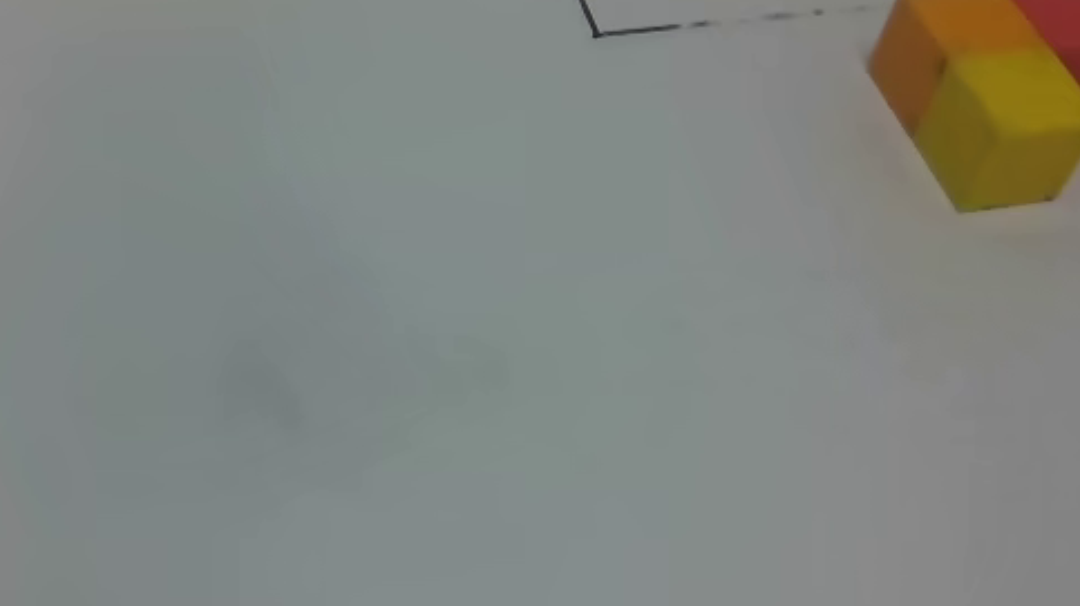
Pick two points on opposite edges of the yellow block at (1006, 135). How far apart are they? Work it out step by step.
Physical size ≈ 5.4 cm
Endpoints: (1000, 54), (1012, 204)
Size in the image = √((1012 - 1000)² + (204 - 54)²) = 150 px
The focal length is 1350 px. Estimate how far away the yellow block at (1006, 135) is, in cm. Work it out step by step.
Depth = focal length · physical size / size in the image = 1350 · 5.4 / 150 = 48.6 cm
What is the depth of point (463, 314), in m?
0.459
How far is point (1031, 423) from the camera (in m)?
0.443
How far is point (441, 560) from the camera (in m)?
0.400
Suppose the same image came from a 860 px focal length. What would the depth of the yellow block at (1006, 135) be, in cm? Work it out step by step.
Depth = focal length · physical size / size in the image = 860 · 5.4 / 150 = 31.0 cm
